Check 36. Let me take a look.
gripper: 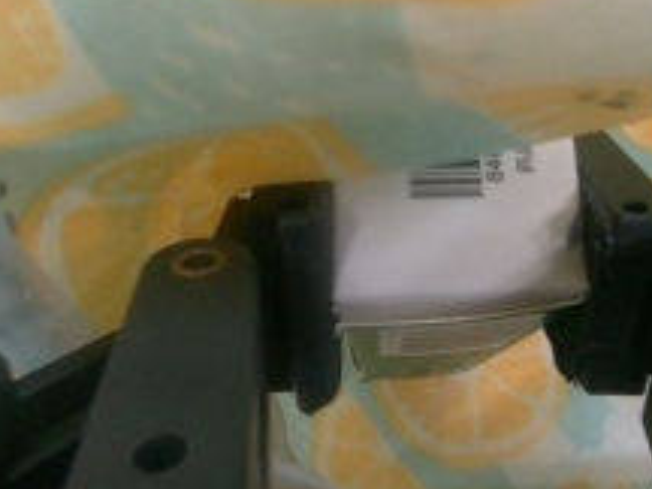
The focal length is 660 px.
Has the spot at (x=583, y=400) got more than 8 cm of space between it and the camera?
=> Yes.
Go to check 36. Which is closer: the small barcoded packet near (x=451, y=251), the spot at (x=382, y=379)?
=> The small barcoded packet near (x=451, y=251).
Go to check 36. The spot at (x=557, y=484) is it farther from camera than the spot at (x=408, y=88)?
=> Yes.
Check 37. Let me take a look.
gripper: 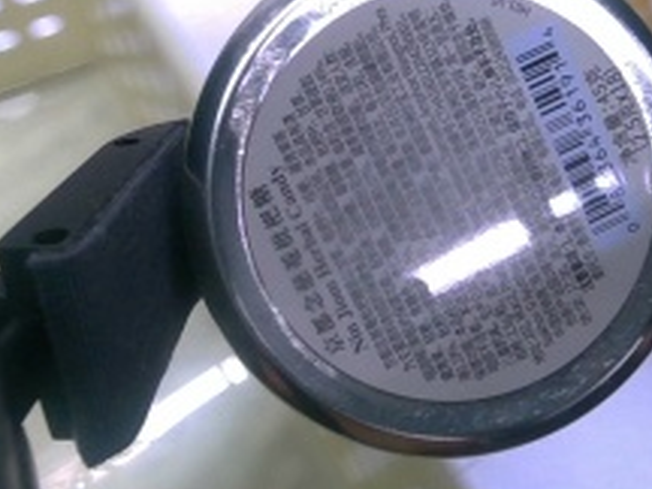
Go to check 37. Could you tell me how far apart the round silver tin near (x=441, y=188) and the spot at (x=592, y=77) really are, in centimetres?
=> 2.4 cm.
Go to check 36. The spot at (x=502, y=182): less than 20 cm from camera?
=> Yes.
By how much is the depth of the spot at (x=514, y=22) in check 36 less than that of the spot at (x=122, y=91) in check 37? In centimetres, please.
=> 17.7 cm.
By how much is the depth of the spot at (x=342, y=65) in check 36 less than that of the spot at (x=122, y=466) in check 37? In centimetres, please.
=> 12.5 cm.
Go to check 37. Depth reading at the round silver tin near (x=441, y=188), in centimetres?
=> 8.0 cm.
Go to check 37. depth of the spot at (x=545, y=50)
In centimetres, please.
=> 7.8 cm.
